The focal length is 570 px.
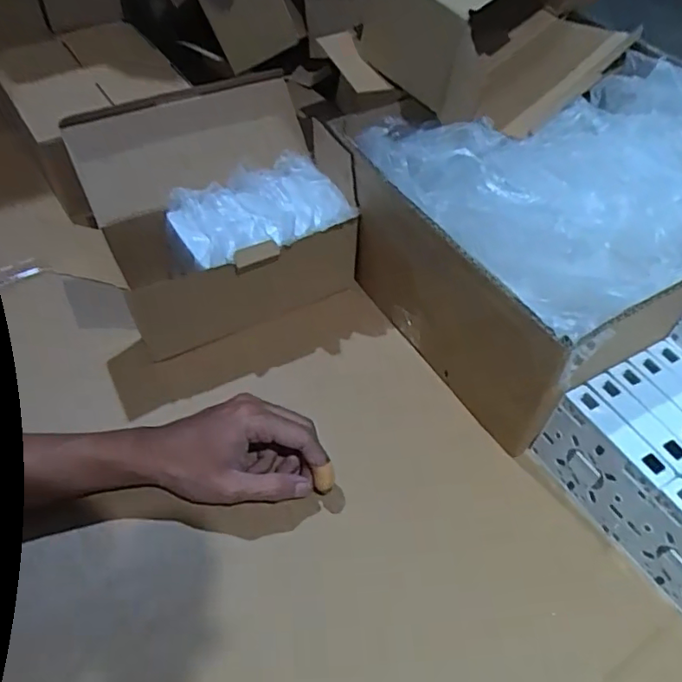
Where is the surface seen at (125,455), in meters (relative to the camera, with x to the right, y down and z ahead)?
(-0.155, 0.083, 0.411)

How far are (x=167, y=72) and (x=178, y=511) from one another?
0.499 m

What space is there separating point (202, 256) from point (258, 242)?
49 mm

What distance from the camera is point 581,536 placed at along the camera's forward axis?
43.7cm

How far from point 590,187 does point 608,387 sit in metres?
0.152

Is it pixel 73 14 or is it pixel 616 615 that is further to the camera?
pixel 73 14

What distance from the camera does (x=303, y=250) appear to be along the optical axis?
1.702ft

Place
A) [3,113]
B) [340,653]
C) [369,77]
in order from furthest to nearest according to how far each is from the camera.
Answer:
[3,113] → [369,77] → [340,653]

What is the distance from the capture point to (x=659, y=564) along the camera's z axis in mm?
411

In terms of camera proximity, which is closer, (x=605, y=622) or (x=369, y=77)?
(x=605, y=622)

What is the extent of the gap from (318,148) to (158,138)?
0.485 feet

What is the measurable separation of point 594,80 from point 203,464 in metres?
0.483

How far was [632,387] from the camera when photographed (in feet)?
1.409

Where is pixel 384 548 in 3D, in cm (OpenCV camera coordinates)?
(3.3, 15.5, 42.6)

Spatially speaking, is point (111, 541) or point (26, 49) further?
point (26, 49)

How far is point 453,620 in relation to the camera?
15.88 inches

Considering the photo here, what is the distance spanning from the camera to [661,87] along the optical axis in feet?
1.655

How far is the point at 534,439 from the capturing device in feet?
1.561

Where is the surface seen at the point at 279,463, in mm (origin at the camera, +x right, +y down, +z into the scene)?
(-50, 100, 466)

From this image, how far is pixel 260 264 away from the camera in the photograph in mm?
490

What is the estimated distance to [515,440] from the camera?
1.544 ft

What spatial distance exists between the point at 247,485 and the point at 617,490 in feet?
0.881

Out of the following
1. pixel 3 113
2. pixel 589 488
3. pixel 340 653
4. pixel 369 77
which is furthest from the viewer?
pixel 3 113
